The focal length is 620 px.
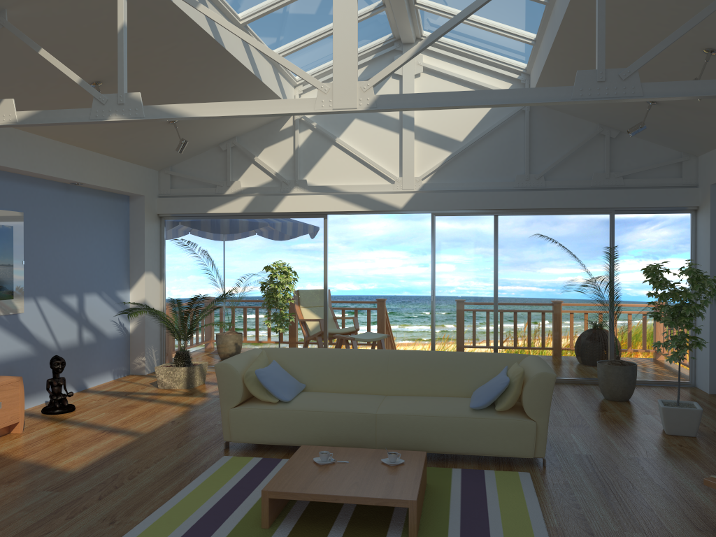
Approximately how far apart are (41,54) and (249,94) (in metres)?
2.95

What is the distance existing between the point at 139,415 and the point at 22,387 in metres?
1.01

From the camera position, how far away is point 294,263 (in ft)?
25.3

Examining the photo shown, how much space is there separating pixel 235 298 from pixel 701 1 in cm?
582

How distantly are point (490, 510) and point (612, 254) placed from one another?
4.44m

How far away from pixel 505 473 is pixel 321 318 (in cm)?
397

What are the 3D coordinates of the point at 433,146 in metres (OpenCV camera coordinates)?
(0.90, -1.45, 7.38)

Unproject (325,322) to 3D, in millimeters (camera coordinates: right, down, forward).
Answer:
(-400, 667, 7632)

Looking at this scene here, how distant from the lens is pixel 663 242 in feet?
22.9

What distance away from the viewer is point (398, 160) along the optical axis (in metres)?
7.46

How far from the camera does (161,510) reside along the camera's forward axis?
342 cm

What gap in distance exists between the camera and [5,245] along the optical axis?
556cm

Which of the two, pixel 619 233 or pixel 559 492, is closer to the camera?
pixel 559 492

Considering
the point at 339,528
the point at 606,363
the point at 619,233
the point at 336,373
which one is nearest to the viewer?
the point at 339,528

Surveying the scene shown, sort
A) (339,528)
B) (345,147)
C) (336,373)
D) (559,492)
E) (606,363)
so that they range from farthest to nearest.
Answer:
(345,147)
(606,363)
(336,373)
(559,492)
(339,528)

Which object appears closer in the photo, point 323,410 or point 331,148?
point 323,410

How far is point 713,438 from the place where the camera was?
4890 mm

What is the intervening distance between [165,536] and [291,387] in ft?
5.61

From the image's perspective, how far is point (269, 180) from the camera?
7.73 metres

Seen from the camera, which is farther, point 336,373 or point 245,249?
point 245,249

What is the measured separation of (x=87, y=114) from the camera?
12.4 feet

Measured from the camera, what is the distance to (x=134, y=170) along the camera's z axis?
7.36m

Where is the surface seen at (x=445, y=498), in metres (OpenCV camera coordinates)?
(0.51, 1.34, 3.61)
